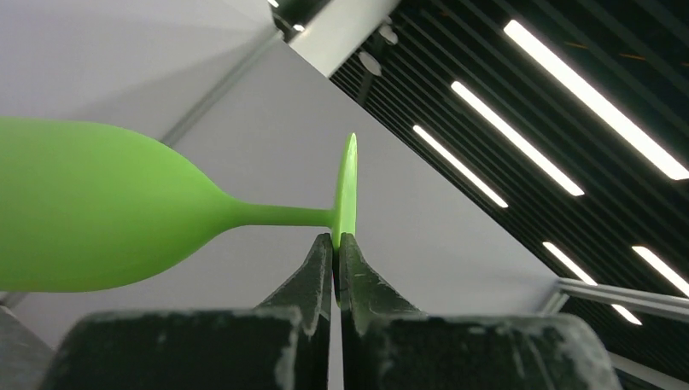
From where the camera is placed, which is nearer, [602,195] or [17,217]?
[17,217]

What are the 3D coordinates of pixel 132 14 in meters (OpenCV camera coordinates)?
(-0.347, -0.296, 0.595)

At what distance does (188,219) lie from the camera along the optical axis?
0.497 ft

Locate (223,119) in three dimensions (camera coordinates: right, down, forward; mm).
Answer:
(-317, -198, 958)

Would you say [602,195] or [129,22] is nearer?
[129,22]

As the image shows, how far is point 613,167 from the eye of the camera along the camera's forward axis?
205.1cm

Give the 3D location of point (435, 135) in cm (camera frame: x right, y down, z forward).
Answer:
(80.2, -52.5, 324.0)

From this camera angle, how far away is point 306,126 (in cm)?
97.0

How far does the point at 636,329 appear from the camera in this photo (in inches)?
134.90

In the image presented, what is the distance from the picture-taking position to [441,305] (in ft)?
3.099

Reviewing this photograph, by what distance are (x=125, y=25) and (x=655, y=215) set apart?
264.3 centimetres

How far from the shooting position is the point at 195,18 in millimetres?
720

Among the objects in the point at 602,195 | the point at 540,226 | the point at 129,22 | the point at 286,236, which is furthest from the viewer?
the point at 540,226

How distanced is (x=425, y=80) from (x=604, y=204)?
1.453m

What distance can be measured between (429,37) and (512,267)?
178.3 centimetres

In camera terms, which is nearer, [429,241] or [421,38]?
[429,241]

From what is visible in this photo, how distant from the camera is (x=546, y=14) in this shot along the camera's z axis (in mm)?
1657

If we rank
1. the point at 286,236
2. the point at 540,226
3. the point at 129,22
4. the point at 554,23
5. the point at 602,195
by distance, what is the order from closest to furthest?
the point at 129,22
the point at 286,236
the point at 554,23
the point at 602,195
the point at 540,226

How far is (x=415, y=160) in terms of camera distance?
0.977 metres

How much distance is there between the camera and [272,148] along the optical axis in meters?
0.959

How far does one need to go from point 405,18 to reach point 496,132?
100.9cm

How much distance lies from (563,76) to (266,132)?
1.591 m

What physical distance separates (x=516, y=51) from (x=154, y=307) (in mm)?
2021
